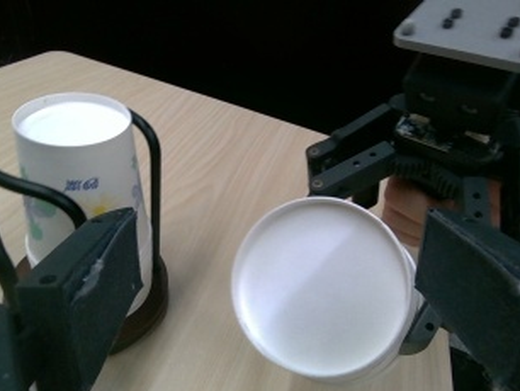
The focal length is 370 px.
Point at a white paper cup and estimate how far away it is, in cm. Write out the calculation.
Pixel: (327, 300)
Edge pixels: (238, 251), (408, 324)
Apparent size = sqrt((408 - 238)^2 + (324 - 251)^2) = 185 px
True size: about 5.5 cm
Depth = focal length * true size / apparent size = 370 * 5.5 / 185 = 11.0 cm
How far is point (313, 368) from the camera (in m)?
0.104
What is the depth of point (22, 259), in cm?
26.5
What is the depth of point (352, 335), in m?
0.104
